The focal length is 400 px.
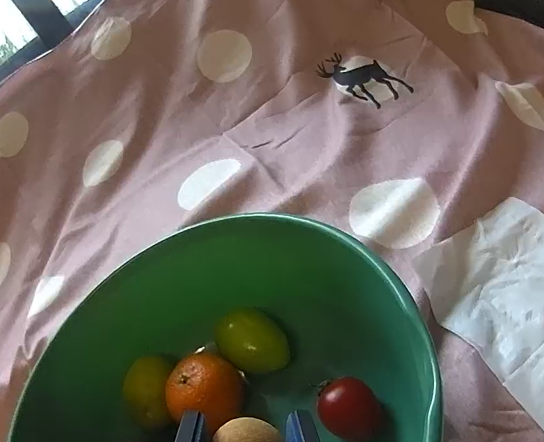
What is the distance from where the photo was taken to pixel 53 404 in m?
0.182

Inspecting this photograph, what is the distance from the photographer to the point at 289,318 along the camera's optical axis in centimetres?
21.2

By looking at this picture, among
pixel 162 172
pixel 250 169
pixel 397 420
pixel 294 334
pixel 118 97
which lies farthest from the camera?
pixel 118 97

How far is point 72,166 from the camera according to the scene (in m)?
0.475

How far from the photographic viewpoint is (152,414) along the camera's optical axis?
196mm

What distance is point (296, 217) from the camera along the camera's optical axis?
0.175 metres

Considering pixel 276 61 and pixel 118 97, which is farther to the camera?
pixel 118 97

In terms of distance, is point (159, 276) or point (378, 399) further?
point (159, 276)

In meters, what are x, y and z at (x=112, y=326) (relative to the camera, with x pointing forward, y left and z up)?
(0.211, 0.091, -0.057)

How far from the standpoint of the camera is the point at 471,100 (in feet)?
1.145

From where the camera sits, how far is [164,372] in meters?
0.211

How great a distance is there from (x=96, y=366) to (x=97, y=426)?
3.7 cm

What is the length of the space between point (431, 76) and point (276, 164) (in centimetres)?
19.2

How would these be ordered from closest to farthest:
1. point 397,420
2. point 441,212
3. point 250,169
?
point 397,420 → point 441,212 → point 250,169

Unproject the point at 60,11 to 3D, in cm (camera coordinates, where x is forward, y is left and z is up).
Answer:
(94.8, 57.8, 65.0)

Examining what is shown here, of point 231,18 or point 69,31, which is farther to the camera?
point 69,31

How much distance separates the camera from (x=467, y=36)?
39.7 cm

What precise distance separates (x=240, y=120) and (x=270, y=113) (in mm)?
35

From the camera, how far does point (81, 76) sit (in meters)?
0.499

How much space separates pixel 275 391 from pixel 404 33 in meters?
0.392

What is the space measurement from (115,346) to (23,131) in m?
0.431

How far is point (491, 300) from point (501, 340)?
0.025 m

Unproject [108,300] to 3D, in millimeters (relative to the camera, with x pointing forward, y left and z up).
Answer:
(209, 91, -42)
